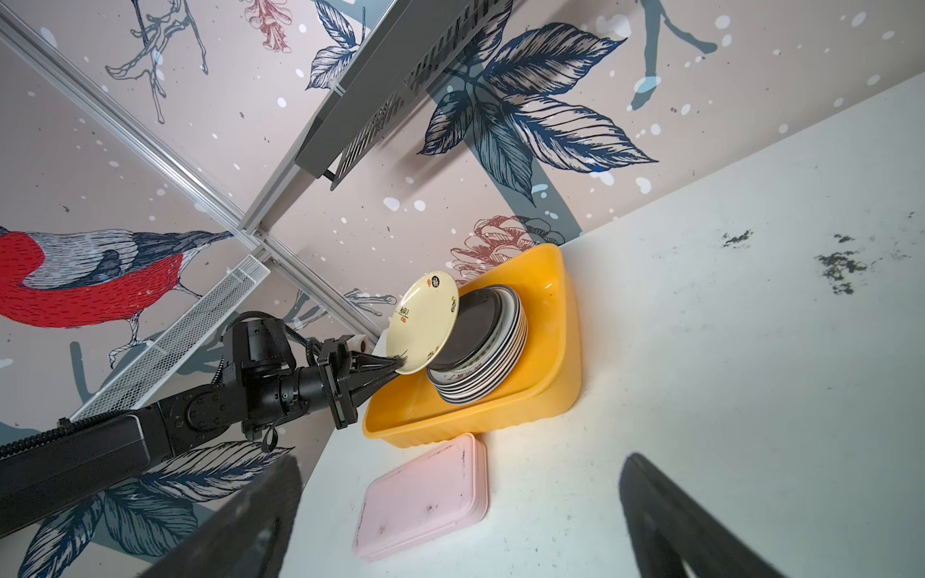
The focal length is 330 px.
- Which sits further from the lens, the pink box at (429, 498) or the black plate at (480, 304)?
- The black plate.
- Which lies at the greater depth: the yellow plastic bin at (515, 400) or the cream plate at (422, 321)?
- The cream plate.
- For a two-finger grasp, how wide is the pink box at (429, 498)? I need it in m. No need to be exact.
- 0.10 m.
- The yellow plastic bin at (515, 400) is how far from the cream plate at (422, 321)? I need it in m. No need to be exact.
- 0.22 m.
